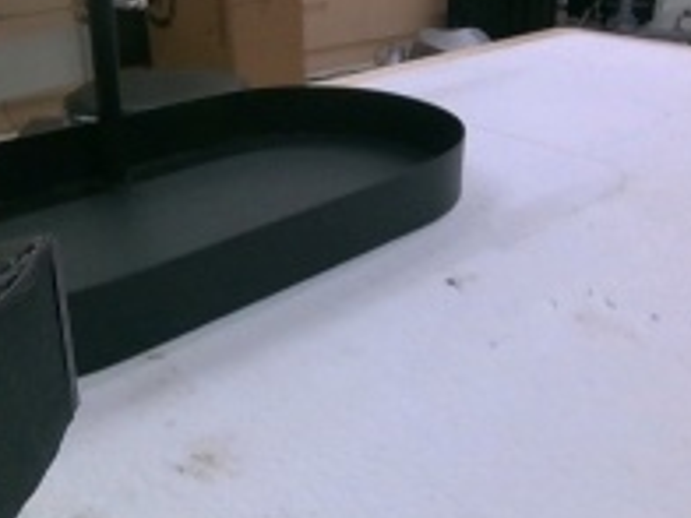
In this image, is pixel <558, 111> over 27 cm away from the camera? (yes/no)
Yes.
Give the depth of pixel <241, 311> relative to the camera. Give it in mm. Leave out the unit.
283
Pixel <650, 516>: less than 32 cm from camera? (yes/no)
Yes.
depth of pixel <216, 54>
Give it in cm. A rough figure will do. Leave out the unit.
240
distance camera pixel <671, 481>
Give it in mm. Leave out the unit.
204
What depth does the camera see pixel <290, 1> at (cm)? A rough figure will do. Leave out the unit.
247
